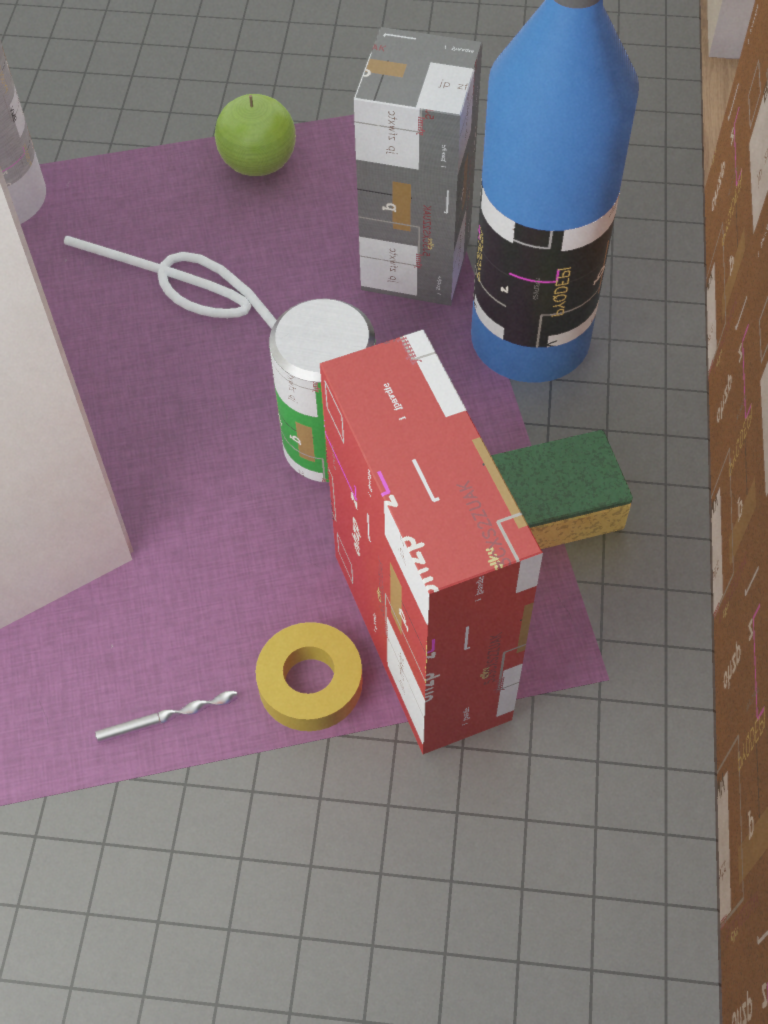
1. Camera distance of the box at pixel <416, 162>?
(1) 126 in
(2) 242 in
(3) 34 in
(4) 66 in
(3) 34 in
2. How far is it from the box at pixel <416, 162> over to the sponge at pixel <567, 488>?
(1) 5 in
(2) 9 in
(3) 3 in
(4) 2 in
(2) 9 in
3. Quick sanity check: the sponge at pixel <567, 488> more than 26 in out from the camera?
(1) No
(2) Yes
(2) Yes
4. Can you estimate how far point <265, 164> is from point <28, 257>?
(1) 37 in
(2) 17 in
(3) 79 in
(4) 172 in
(2) 17 in
5. Which is further into the scene, point <274, 107> or point <28, 257>?
(1) point <274, 107>
(2) point <28, 257>
(1) point <274, 107>
6. Which object lies further away from the lens, point <578, 13> or point <351, 86>?
(1) point <578, 13>
(2) point <351, 86>
(2) point <351, 86>
7. is point <265, 164> nearer to camera compared to point <581, 187>
(1) Yes
(2) No
(2) No
8. Distance of point <555, 41> from the lens?
(1) 29 in
(2) 7 in
(3) 60 in
(4) 14 in
(1) 29 in
